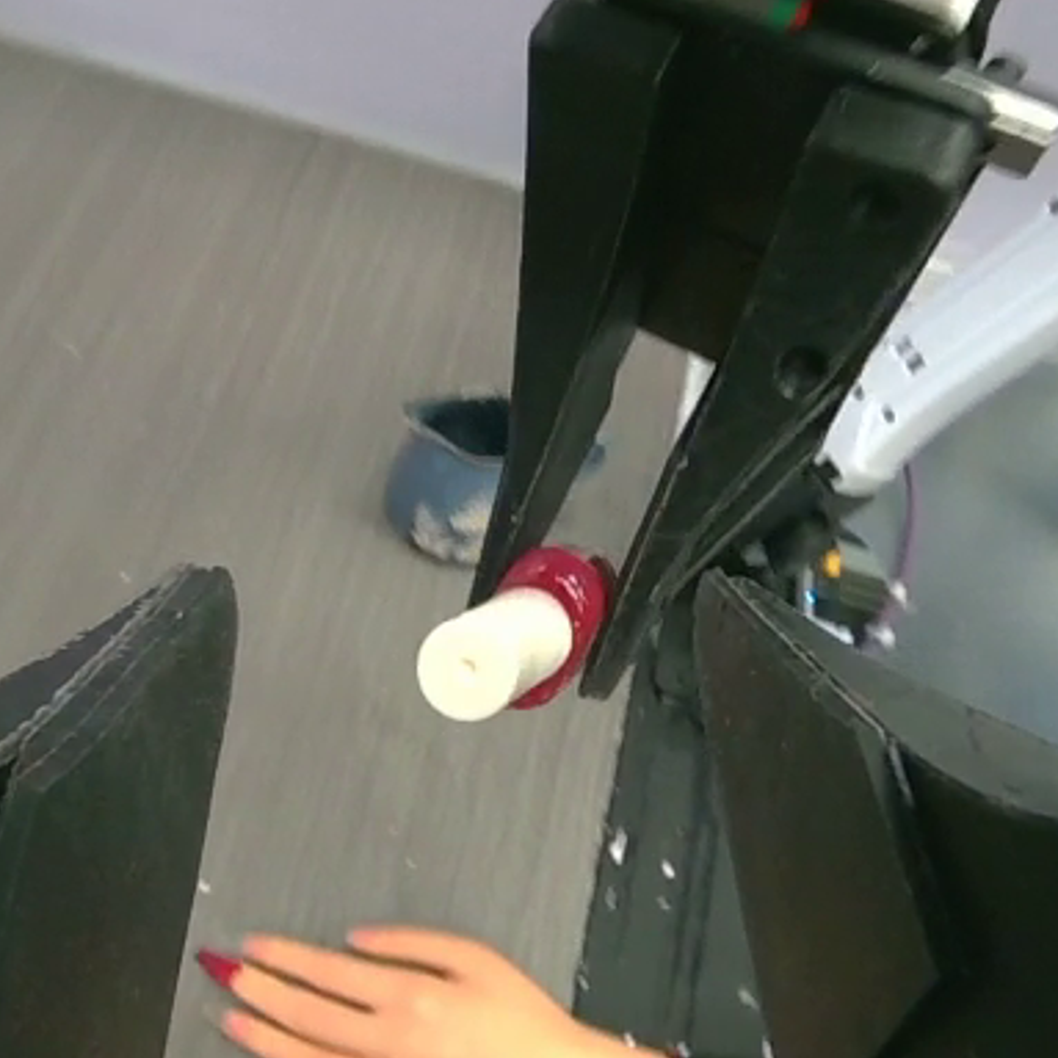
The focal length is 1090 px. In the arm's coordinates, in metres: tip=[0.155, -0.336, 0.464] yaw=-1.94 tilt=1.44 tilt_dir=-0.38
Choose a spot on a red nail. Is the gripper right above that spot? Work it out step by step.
Red nail: pixel (216, 965)
Where the gripper would land: (361, 970)
Gap right in the image ≈ -0.068 m
Gap up in the image ≈ 0.003 m
Image right, in the arm's axes = (cos(yaw), sin(yaw)) = (cos(-1.94), sin(-1.94)) = (-0.361, -0.933)
Image up, in the arm's axes = (-sin(yaw), cos(yaw)) = (0.933, -0.361)
Move = gap right × image right + gap up × image up = -0.068 × (-0.361, -0.933) + 0.003 × (0.933, -0.361) = (0.027, 0.062) m
New position = tip + move = (0.155, -0.336) + (0.027, 0.062) = (0.182, -0.274) m
Distance to move = √(0.027² + 0.062²) = 0.068 m
Lined up (within 0.02 m)? 0.068 ≥ 0.02, so no
